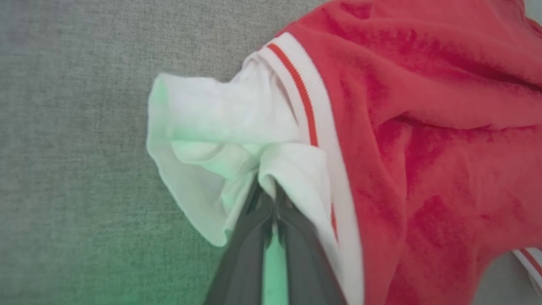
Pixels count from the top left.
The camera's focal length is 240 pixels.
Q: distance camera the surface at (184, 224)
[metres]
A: 0.093
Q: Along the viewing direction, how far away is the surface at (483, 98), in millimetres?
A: 146
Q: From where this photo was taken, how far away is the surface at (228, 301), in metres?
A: 0.054
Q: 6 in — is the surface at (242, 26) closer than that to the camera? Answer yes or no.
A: yes
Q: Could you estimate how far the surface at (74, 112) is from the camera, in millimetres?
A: 89
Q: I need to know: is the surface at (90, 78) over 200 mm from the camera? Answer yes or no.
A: no
